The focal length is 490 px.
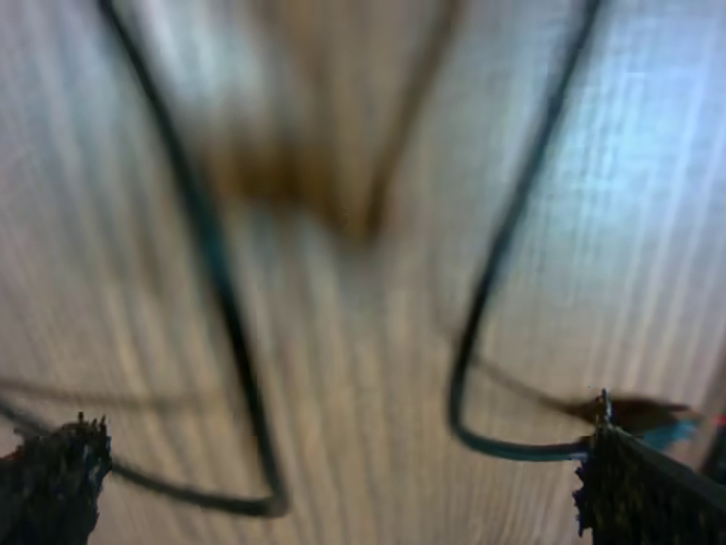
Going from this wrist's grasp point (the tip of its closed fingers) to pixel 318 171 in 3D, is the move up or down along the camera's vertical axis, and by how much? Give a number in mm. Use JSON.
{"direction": "up", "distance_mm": 60}

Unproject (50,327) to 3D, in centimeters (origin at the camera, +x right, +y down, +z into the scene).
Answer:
(-9.2, 1.6, 14.1)

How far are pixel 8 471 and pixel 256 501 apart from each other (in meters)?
0.130

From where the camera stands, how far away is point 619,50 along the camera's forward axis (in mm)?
117

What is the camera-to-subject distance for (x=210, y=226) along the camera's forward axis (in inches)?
5.12

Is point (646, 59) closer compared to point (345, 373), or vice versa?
point (646, 59)

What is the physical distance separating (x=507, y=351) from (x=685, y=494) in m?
0.087

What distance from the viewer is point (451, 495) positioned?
0.190m

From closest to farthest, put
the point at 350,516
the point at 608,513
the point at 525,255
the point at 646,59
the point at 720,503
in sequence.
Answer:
the point at 720,503, the point at 608,513, the point at 646,59, the point at 525,255, the point at 350,516

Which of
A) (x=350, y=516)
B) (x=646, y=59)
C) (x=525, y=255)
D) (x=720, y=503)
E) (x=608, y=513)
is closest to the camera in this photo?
(x=720, y=503)

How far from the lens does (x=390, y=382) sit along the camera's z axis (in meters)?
0.160

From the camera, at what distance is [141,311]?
0.462 ft

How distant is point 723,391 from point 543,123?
0.123 metres

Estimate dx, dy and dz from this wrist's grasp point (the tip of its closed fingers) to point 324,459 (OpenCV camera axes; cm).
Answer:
(-1.1, 3.3, 8.1)

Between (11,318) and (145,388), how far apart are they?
0.142 ft

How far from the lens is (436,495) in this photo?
18.9 centimetres

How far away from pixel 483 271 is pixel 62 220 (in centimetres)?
11.6

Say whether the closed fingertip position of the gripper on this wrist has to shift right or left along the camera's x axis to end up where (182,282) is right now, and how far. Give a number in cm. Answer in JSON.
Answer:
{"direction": "left", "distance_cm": 4.8}

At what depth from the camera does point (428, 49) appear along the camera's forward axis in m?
0.113

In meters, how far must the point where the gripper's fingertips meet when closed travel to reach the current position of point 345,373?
0.062

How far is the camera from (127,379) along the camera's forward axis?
0.499 ft

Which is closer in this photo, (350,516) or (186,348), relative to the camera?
(186,348)

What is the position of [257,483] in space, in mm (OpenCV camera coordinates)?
(-39, 78, 179)

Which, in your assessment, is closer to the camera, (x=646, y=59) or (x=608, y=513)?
(x=608, y=513)

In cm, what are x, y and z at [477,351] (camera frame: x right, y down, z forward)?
(3.6, 2.5, 15.7)

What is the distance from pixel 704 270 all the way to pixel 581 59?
0.254 feet

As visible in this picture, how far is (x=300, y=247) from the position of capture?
5.32 inches
